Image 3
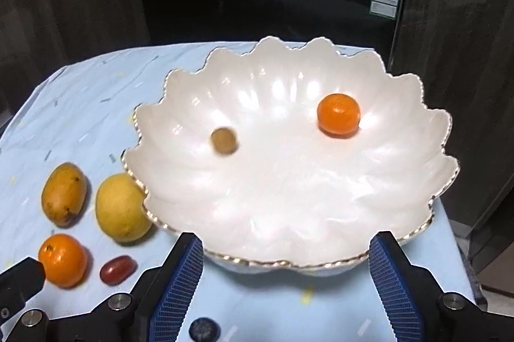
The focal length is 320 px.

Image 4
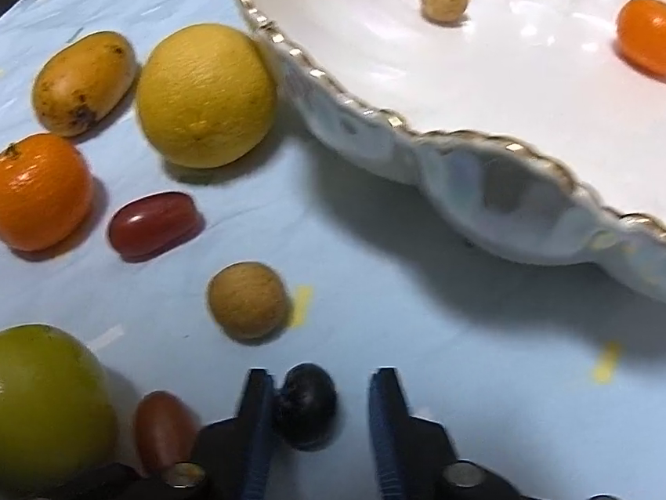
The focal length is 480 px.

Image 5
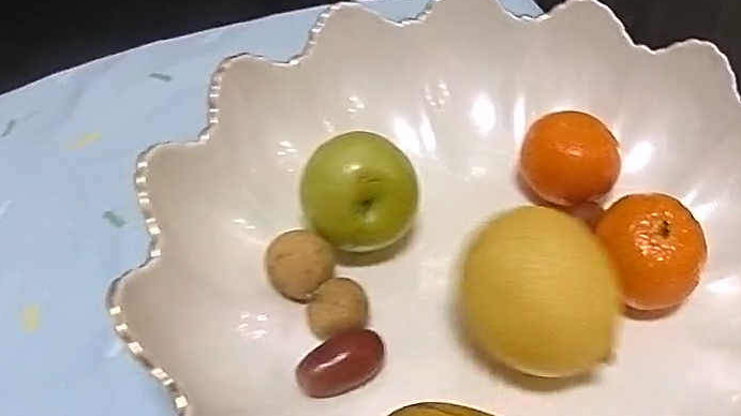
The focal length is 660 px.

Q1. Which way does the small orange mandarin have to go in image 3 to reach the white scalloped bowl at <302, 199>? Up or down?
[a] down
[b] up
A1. a

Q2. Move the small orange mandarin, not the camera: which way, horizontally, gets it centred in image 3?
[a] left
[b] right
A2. a

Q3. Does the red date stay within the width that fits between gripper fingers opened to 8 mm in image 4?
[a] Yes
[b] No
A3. b

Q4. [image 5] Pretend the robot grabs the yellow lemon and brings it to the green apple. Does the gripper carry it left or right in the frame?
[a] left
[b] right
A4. a

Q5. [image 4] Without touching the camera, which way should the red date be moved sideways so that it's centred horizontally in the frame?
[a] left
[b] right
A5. b

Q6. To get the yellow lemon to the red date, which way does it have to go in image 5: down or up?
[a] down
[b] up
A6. a

